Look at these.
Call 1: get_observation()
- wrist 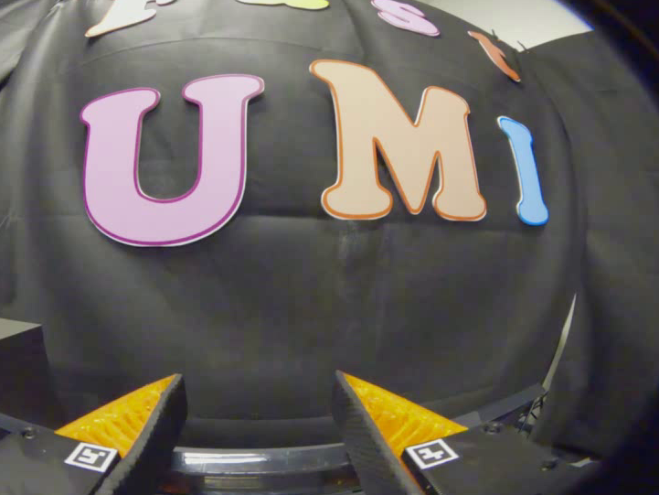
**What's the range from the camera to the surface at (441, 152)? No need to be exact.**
454 millimetres.

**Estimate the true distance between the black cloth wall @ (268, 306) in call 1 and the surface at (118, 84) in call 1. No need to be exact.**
495 millimetres.

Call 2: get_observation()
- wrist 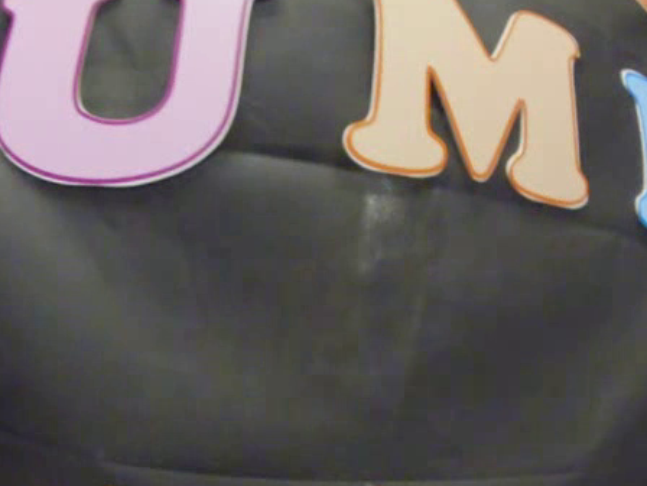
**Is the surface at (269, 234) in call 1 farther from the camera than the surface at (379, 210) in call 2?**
No.

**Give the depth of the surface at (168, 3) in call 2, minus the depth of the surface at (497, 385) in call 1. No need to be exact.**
-92 millimetres.

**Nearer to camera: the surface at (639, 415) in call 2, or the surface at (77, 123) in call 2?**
The surface at (77, 123) in call 2.

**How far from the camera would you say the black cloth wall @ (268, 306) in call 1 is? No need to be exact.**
395 millimetres.

